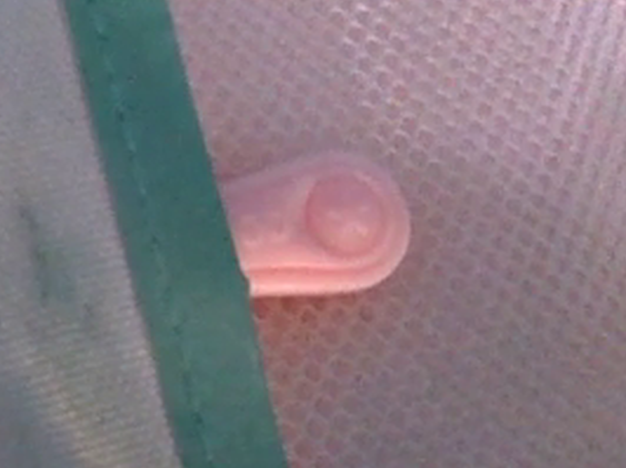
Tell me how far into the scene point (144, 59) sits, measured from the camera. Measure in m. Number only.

0.088

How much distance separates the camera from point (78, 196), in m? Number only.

0.085

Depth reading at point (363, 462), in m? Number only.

0.089

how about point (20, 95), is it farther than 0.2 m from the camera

nope

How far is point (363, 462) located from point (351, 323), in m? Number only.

0.014

